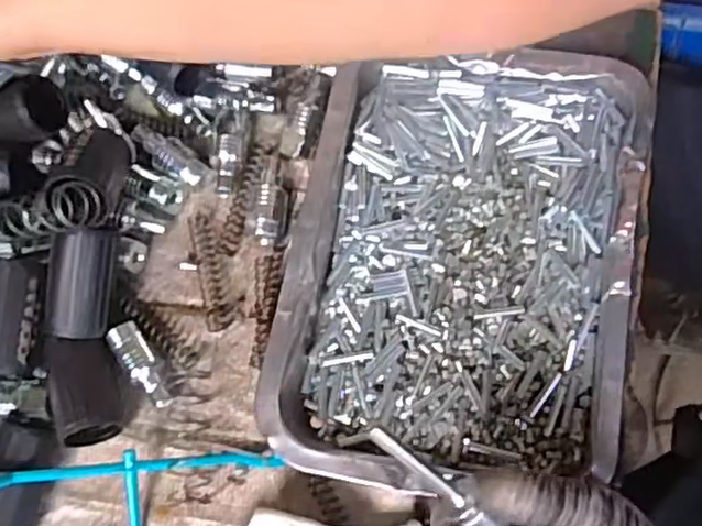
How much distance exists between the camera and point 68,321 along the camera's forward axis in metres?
0.412

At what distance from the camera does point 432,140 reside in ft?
1.400

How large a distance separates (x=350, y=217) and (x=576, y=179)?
12.9 centimetres

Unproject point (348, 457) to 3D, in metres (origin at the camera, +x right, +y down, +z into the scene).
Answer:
(-0.001, 0.099, 0.365)

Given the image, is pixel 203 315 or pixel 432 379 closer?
pixel 432 379

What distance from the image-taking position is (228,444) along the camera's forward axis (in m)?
0.410

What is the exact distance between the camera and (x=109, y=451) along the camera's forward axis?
42.5 cm

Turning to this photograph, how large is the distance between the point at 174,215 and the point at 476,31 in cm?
22.1

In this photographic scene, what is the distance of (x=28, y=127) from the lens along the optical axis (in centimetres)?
43.5

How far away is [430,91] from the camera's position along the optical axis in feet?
1.426

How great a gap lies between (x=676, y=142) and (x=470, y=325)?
327 millimetres

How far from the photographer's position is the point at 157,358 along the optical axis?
0.425 metres

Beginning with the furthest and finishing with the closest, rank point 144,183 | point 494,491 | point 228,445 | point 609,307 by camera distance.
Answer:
point 144,183
point 228,445
point 609,307
point 494,491

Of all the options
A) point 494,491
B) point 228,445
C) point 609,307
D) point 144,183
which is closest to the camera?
point 494,491

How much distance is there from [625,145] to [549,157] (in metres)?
0.042

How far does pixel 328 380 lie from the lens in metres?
0.397

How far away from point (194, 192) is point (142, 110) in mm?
75

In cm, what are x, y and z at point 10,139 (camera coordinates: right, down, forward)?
(-19.5, -7.1, 44.5)

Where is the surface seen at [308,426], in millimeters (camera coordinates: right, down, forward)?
(-22, 87, 386)

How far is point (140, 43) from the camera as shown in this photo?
382 millimetres

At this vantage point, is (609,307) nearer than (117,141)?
Yes

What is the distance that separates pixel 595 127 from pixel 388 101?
12.2cm

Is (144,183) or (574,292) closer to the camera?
(574,292)
